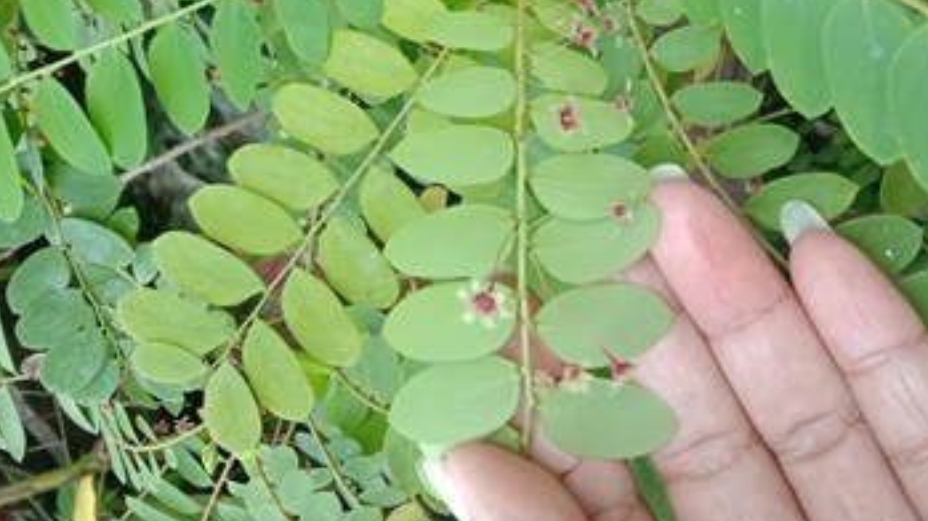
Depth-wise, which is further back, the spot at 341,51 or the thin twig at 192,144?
the thin twig at 192,144

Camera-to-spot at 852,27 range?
12.5 in

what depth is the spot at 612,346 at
13.1 in

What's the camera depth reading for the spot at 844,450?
14.6 in

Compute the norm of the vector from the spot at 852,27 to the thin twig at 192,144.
7.3 in

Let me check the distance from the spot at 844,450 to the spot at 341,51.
5.3 in

